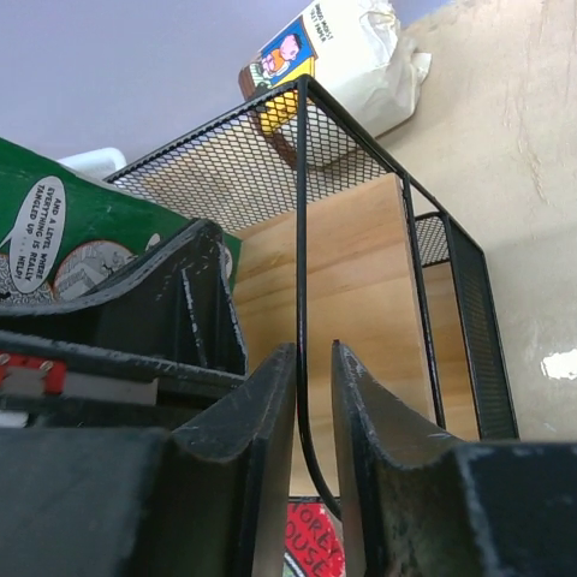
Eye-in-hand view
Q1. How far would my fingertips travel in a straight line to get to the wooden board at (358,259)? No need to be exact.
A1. 95 mm

